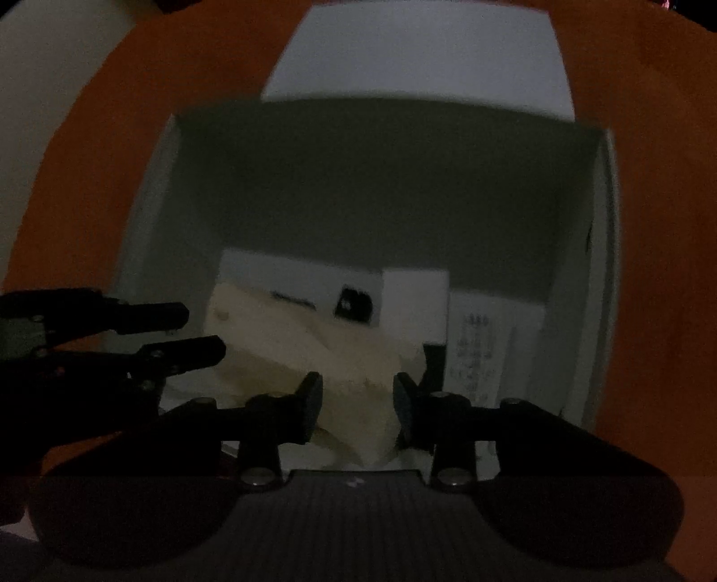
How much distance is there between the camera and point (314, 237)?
340 mm

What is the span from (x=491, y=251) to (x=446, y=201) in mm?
65

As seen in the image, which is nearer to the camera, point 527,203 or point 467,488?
point 467,488

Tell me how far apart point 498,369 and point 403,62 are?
13.72 inches

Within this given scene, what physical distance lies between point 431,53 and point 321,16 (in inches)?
8.80

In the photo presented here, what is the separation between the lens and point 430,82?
0.991ft

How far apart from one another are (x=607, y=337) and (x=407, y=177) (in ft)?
0.756

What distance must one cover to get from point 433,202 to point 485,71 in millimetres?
175

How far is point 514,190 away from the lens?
10.91 inches

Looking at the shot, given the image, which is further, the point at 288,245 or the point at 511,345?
the point at 288,245

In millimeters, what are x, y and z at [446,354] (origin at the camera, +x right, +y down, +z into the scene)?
(73, 45, 288)

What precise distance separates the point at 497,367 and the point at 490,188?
16.4 centimetres

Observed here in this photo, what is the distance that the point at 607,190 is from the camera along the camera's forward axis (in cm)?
15.8

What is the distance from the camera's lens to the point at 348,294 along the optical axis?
31.5 cm

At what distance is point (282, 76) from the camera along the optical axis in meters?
0.361

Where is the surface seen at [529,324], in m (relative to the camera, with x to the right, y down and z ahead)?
(0.148, 0.019, 0.272)

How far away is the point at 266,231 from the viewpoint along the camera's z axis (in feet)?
1.170

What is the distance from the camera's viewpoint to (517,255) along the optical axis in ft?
0.928

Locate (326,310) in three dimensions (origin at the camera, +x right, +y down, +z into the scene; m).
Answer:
(-0.037, 0.007, 0.326)

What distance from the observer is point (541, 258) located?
27.5cm
